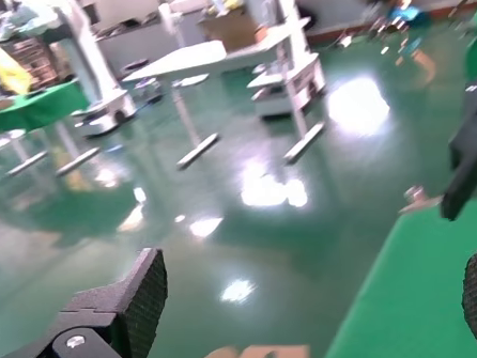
The box at pixel (233, 29) appears at a camera distance of 9.7ft.
The physical length of the box at pixel (233, 29) comes to roughly 1.1ft.
